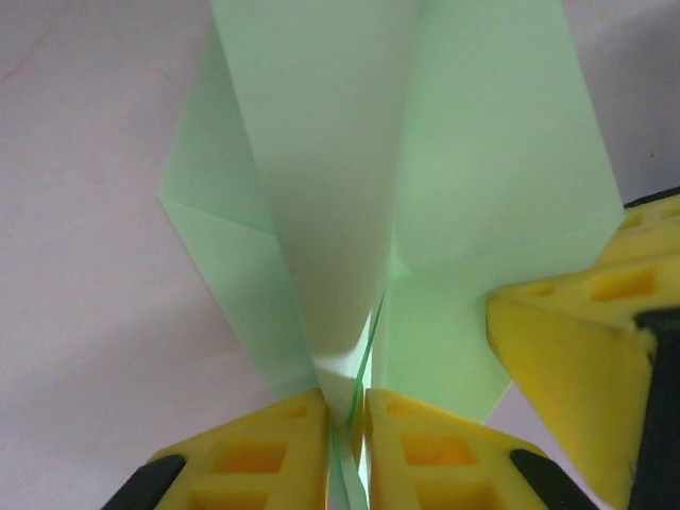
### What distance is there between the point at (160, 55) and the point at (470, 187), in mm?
79 millimeters.

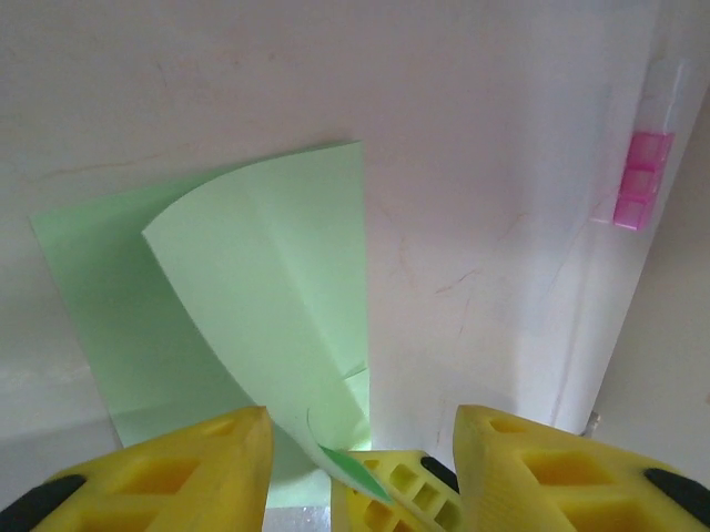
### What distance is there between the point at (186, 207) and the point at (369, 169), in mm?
71 millimeters.

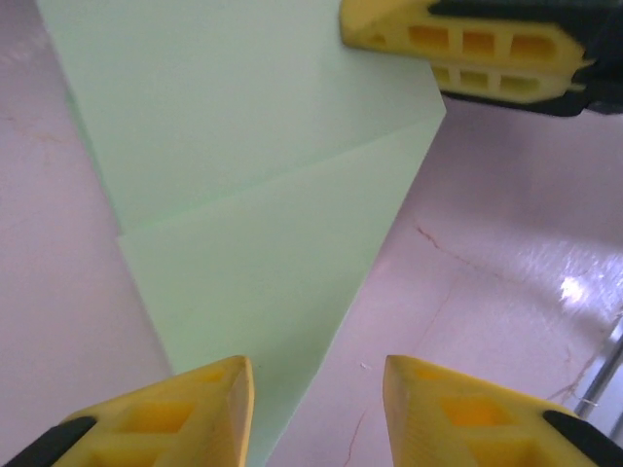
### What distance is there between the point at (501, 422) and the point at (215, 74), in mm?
116 millimeters.

